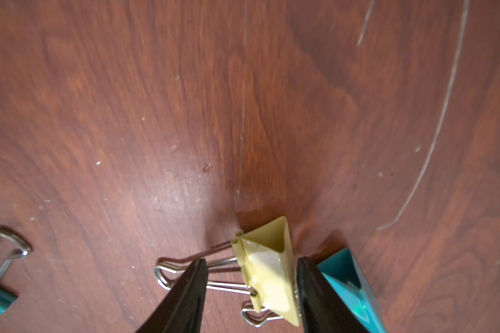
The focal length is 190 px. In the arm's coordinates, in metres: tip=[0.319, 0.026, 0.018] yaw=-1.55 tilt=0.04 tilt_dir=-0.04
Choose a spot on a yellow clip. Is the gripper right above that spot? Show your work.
Yellow clip: pixel (269, 274)
Where the gripper would land: (254, 270)
Error right in the image ≈ 0.006 m
Error up in the image ≈ 0.006 m, ignoring height (the point only appears below the landing spot because of the viewpoint)
Image right, in the arm's axes = (cos(yaw), sin(yaw)) = (cos(-1.55), sin(-1.55)) = (0.021, -1.000)
Image up, in the arm's axes = (-sin(yaw), cos(yaw)) = (1.000, 0.021)
Move = error right · image right + error up · image up = 0.006 · (0.021, -1.000) + 0.006 · (1.000, 0.021) = (0.006, -0.006) m
Goal = tip + move = (0.319, 0.026) + (0.006, -0.006) = (0.325, 0.020) m
Length of the move = √(0.006² + (-0.006)²) = 0.008 m
Lined up (within 0.02 m)? 0.008 < 0.02, so yes
